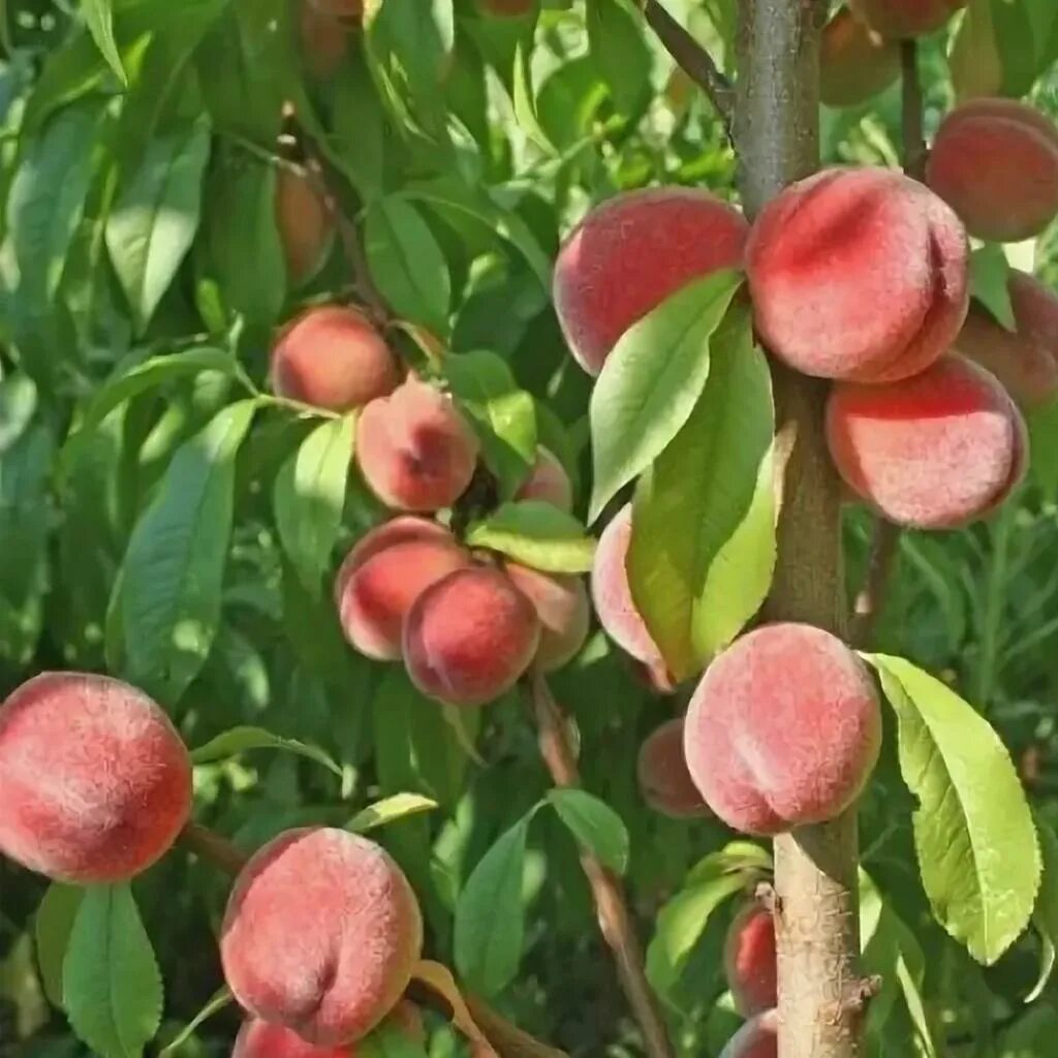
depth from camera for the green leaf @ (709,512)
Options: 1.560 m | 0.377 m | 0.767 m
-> 0.767 m
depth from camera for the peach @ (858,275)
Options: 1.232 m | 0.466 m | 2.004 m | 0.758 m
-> 0.758 m
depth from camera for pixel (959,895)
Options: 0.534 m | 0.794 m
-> 0.794 m
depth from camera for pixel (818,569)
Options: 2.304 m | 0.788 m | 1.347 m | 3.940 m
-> 0.788 m
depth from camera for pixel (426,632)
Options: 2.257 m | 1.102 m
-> 1.102 m
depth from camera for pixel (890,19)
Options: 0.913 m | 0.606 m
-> 0.913 m
